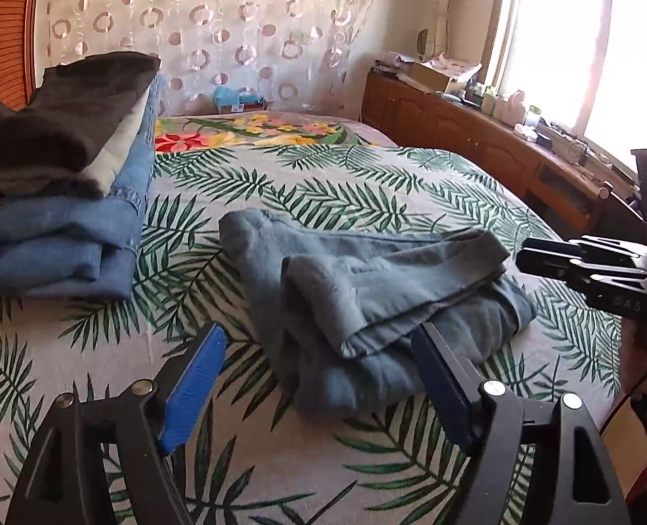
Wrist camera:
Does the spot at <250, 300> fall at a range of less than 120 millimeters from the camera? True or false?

false

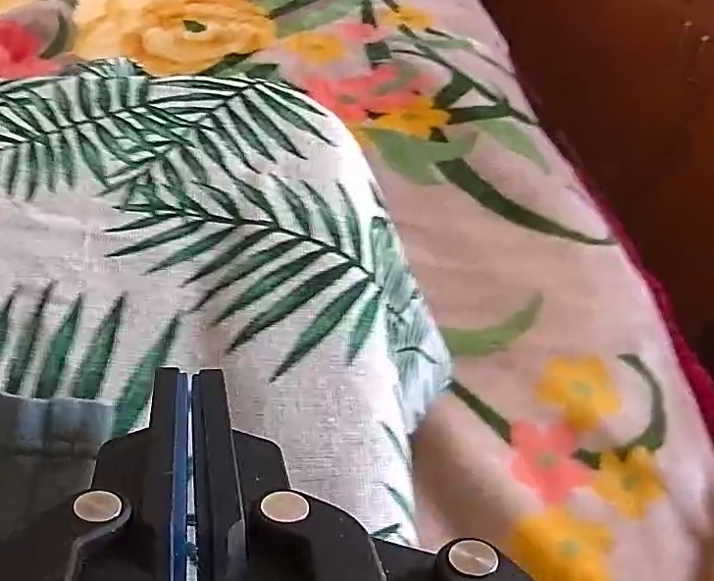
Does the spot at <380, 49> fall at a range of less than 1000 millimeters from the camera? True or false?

true

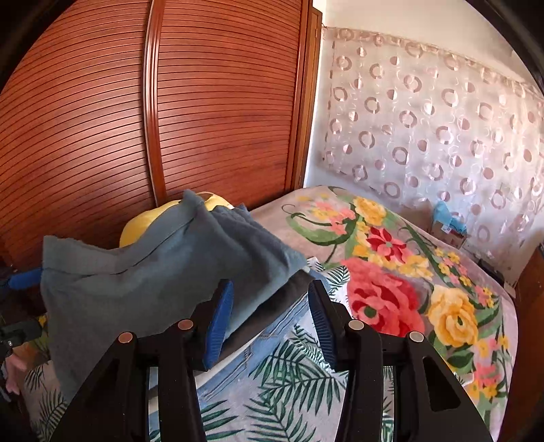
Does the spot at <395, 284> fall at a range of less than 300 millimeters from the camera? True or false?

false

